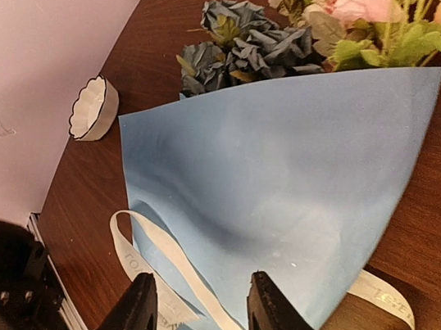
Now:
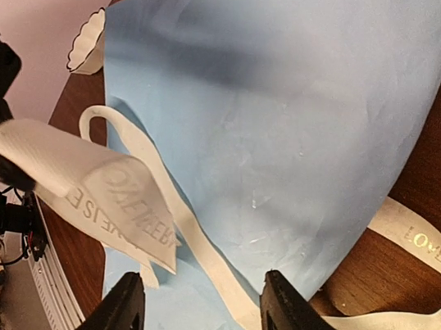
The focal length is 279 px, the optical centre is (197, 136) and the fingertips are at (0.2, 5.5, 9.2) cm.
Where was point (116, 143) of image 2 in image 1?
[142, 236]
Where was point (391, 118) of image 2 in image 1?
[358, 235]
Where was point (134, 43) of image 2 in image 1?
[152, 162]
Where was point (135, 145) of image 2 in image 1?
[160, 240]
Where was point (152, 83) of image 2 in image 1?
[174, 196]
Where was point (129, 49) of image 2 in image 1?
[149, 165]
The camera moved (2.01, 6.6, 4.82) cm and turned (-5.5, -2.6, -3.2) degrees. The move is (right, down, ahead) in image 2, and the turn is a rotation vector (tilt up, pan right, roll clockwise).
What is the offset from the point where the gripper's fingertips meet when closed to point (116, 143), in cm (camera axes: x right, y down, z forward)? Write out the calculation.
Same point in image 1: (142, 236)
Lens distortion: too large to triangulate
Estimated depth ≈ 22.6 cm
Right of the camera = (x − centre x) × depth ÷ focal length = (116 − 197) × 22.6 ÷ 279 = -6.6 cm
Down from the camera = (y − centre y) × depth ÷ focal length = (143 − 136) × 22.6 ÷ 279 = 0.6 cm
From the fingertips = (right, down, depth) − fingertips = (-6.6, 0.6, 22.6) − (0.2, 5.5, 9.2) = (-6.8, -4.9, 13.4) cm
If I closed now, would that point be between the fingertips? no
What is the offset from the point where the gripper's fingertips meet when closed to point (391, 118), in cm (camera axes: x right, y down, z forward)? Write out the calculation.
Same point in image 1: (358, 235)
Lens distortion: too large to triangulate
Estimated depth ≈ 10.9 cm
Right of the camera ≈ 9.1 cm
Down from the camera ≈ -0.9 cm
From the fingertips = (right, down, depth) − fingertips = (9.1, -0.9, 10.9) − (0.2, 5.5, 9.2) = (8.9, -6.4, 1.7) cm
If I closed now, would that point be between the fingertips? no
